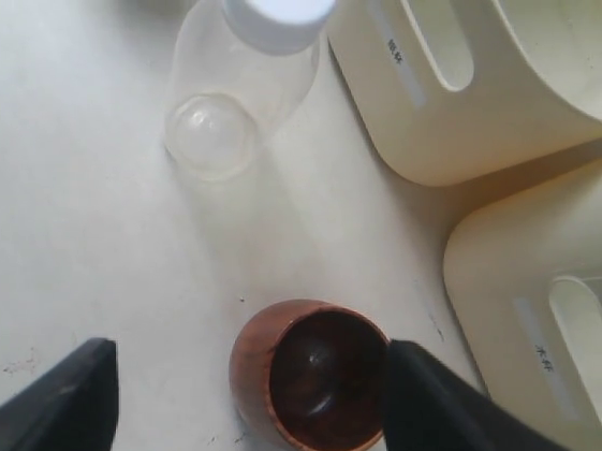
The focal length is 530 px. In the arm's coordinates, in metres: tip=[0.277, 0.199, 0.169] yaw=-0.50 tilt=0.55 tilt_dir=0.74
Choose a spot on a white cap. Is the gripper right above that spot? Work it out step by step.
White cap: at (281, 27)
Going straight down, the gripper lands at: (183, 343)
Error right in the picture: about 0.015 m
Error up in the picture: about 0.110 m
Picture right, in the arm's axes = (cos(yaw), sin(yaw)) = (cos(-0.50), sin(-0.50)) = (0.878, -0.479)
Picture up, in the arm's axes = (-sin(yaw), cos(yaw)) = (0.479, 0.878)
Move = error right * picture right + error up * picture up = 0.015 * (0.878, -0.479) + 0.110 * (0.479, 0.878) = (0.066, 0.089) m
New position = tip + move = (0.277, 0.199) + (0.066, 0.089) = (0.343, 0.288) m
Distance to move = sqrt(0.066^2 + 0.089^2) = 0.111 m
Lined up (within 0.02 m)? 0.111 >= 0.02, so no
